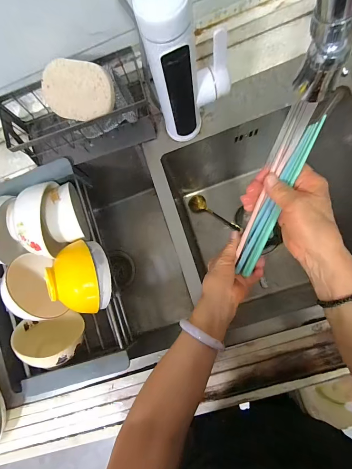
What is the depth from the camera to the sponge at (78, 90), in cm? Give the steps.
Opposite edges: (41, 90), (114, 90)
Actual span across the line of sight: about 11.3 cm
Span in pixels = 114 - 41 = 73 px
Focal length: about 270 px
Depth = focal length * actual span / span in pixels = 270 * 11.3 / 73 = 41.8 cm
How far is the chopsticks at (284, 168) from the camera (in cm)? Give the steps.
Opposite edges: (315, 103), (235, 273)
Actual span across the line of sight: about 24.1 cm
Span in pixels = sqrt((315 - 235)^2 + (273 - 103)^2) = 188 px
Depth = focal length * actual span / span in pixels = 270 * 24.1 / 188 = 34.6 cm
